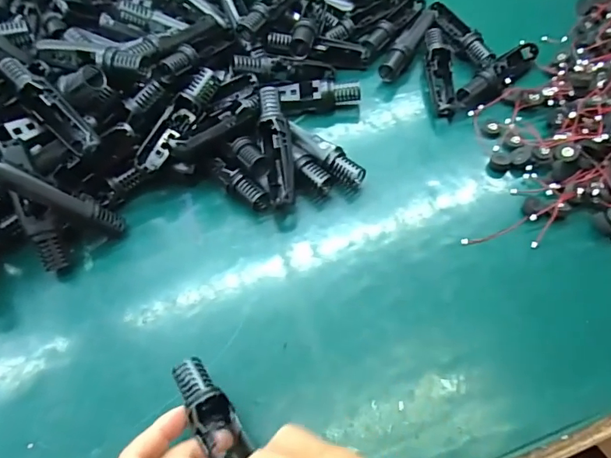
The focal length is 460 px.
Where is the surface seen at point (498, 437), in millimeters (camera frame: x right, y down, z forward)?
(149, 161, 352)

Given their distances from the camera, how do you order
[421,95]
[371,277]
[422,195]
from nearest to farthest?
[371,277], [422,195], [421,95]

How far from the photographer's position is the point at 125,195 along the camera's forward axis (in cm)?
47.6

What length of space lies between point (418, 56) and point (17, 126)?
1.451 feet

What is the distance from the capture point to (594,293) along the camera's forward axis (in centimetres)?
41.0

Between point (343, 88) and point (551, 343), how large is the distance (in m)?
0.33

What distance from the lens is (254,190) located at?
458 millimetres

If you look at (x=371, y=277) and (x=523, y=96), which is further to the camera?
(x=523, y=96)

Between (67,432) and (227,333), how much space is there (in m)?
0.15

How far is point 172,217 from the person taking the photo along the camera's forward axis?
0.48 metres

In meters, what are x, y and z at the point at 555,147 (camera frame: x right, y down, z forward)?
(0.251, -0.082, 0.462)

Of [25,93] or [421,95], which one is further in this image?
[421,95]

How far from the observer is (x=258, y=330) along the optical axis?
1.335 feet

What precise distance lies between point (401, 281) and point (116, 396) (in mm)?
263

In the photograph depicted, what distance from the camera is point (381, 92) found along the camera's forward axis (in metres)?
0.56

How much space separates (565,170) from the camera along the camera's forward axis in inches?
17.97

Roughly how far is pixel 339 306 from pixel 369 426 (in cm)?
10.4

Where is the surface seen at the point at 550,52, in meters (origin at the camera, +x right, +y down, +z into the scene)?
(0.295, -0.213, 0.558)

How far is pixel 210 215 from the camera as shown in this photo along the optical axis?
47.9 cm

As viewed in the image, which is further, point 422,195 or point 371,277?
point 422,195

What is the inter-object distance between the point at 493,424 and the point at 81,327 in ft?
1.17

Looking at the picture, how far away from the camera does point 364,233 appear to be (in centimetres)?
46.0

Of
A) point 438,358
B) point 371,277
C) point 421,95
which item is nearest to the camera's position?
point 438,358
